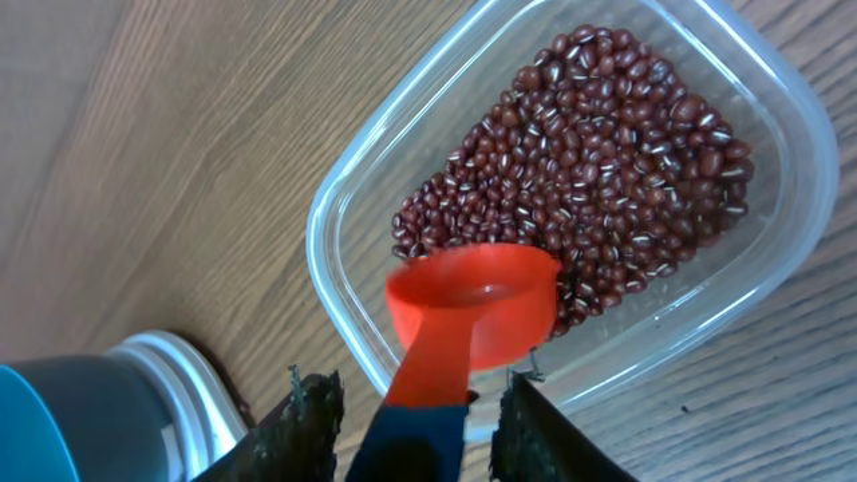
TCP lateral offset to the orange scoop (mm) ... 17 to the right
TCP lateral offset to the bowl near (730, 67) (mm) ... 79 to the right
the bowl distance along gripper axis (mm) ... 48
fingers-to-bowl vertical offset, tool frame (mm) ... 65 up
TCP to the orange scoop along tool axis (mm) ... 65
